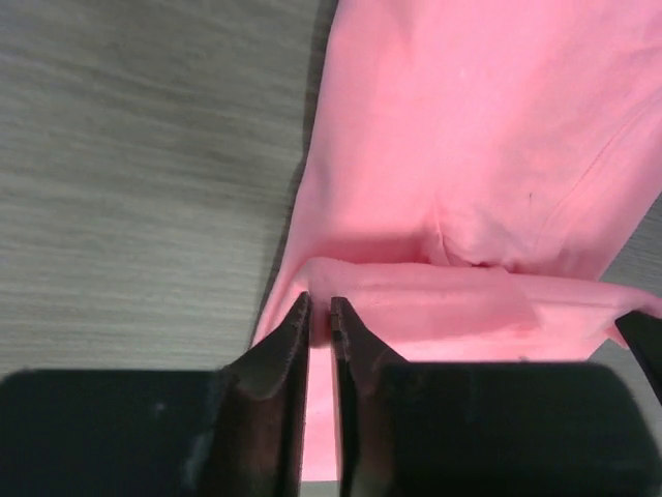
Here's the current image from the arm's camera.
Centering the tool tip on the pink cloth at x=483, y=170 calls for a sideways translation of 7.5 centimetres to the right.
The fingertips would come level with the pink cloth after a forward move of 6.8 centimetres.
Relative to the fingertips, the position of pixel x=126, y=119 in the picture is higher.
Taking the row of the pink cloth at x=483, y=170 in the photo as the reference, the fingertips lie below it.
